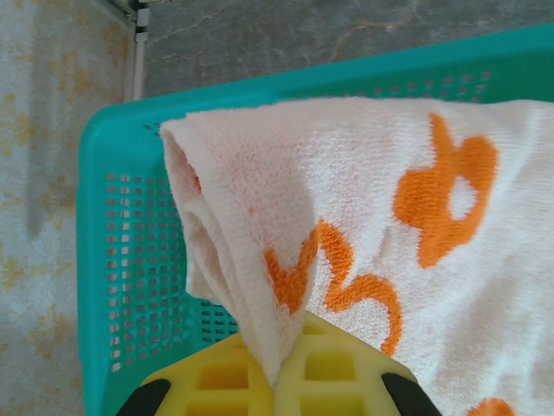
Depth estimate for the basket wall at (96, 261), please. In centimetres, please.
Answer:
26.8 centimetres.
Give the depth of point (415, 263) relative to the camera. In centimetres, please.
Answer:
12.4 centimetres.
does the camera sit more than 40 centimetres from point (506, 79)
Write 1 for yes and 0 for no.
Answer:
0
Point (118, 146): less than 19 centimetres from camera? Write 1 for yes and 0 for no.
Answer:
0
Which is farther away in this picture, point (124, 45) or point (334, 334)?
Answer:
Point (124, 45).
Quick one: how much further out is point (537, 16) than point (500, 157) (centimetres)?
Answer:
15.0 centimetres.
